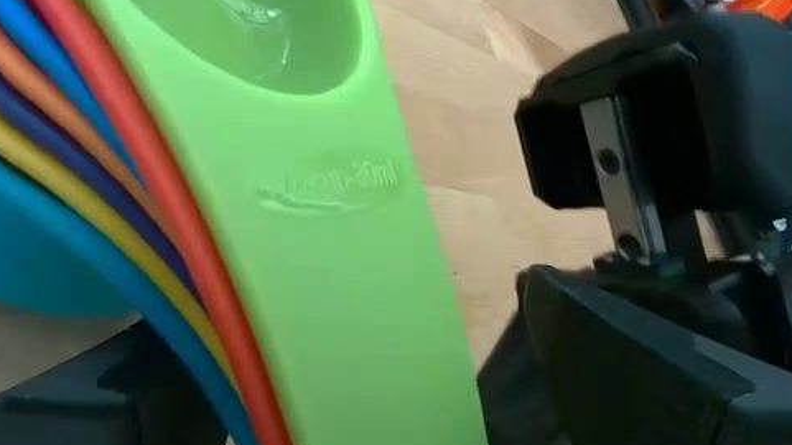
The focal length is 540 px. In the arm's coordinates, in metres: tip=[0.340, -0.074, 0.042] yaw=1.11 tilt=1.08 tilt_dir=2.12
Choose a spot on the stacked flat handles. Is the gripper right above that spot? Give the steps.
Stacked flat handles: pixel (303, 335)
Spot straight below the gripper: (248, 327)
Gap right in the picture ≈ -0.036 m, ignoring height (the point only appears right of the landing spot because of the viewpoint)
Gap up in the picture ≈ -0.019 m
Picture right, in the arm's axes = (cos(yaw), sin(yaw)) = (cos(1.11), sin(1.11)) = (0.445, 0.896)
Picture up, in the arm's axes = (-sin(yaw), cos(yaw)) = (-0.896, 0.445)
Move = gap right × picture right + gap up × picture up = -0.036 × (0.445, 0.896) + (-0.019) × (-0.896, 0.445) = (0.001, -0.041) m
New position = tip + move = (0.340, -0.074) + (0.001, -0.041) = (0.341, -0.115) m
Length of the move = √(0.001² + (-0.041)²) = 0.041 m
Lined up (within 0.02 m)? 0.041 ≥ 0.02, so no
